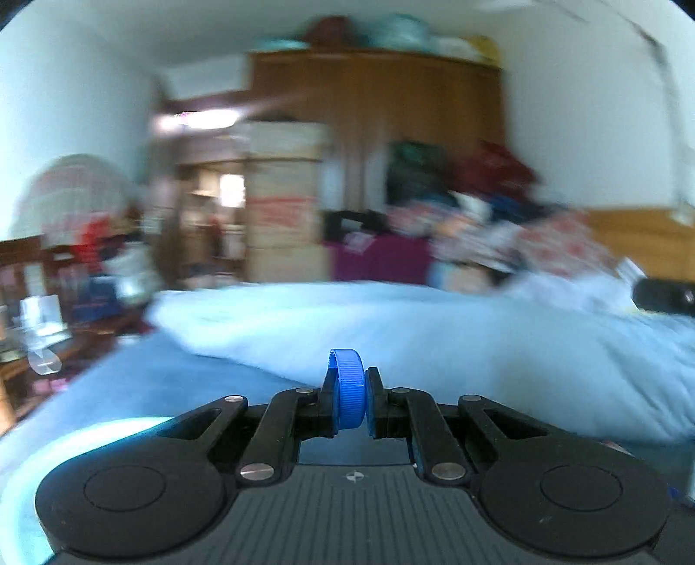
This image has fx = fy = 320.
Tell me how far it is between the blue ribbed bottle cap at 350,383 and point 266,250. Report lengths in centimetres. 170 cm or so.
distance camera the blue ribbed bottle cap at 350,383
Report lengths in centimetres. I'd estimate 12 cm.
Which one's nearer, the brown wardrobe at 391,109 or the light blue sheet at 391,322? the light blue sheet
Judging from the image, how far is point 498,75 from the brown wardrobe at 391,109 in centimetres? 96 cm
So how far is point 430,263 from the light blue sheet at 391,322 in centimetres? They're about 113 cm apart.
